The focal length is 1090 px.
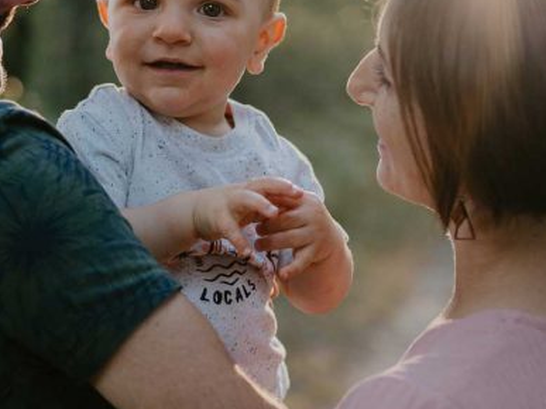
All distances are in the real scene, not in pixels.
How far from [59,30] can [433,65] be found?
1235 centimetres

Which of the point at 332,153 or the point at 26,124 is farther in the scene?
the point at 332,153

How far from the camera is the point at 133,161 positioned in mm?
1957

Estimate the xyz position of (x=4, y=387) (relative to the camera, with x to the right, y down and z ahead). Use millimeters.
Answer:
(-357, 243, 1412)

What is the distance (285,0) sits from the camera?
14.1 meters

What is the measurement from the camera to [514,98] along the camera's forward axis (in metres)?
1.36

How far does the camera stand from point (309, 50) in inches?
528

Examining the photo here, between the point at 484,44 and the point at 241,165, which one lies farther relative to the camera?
the point at 241,165

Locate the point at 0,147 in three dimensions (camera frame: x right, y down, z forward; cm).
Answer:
(-36, -8, 140)

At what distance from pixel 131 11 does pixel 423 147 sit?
31.3 inches

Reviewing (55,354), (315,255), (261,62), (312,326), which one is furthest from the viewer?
(312,326)

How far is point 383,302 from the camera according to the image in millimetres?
10657

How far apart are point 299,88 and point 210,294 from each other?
12.5 meters

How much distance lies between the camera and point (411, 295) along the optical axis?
37.0ft

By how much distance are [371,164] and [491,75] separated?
1411 cm

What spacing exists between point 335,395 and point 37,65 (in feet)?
18.7

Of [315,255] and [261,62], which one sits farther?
[261,62]

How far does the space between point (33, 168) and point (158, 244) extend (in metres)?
0.41

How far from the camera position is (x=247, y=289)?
1961 millimetres

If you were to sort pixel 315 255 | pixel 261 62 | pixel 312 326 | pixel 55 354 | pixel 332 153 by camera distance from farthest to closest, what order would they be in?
pixel 332 153, pixel 312 326, pixel 261 62, pixel 315 255, pixel 55 354

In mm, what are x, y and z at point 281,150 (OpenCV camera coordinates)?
(15, -110, 2254)

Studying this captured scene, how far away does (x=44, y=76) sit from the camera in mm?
11369

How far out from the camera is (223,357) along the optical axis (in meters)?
1.42
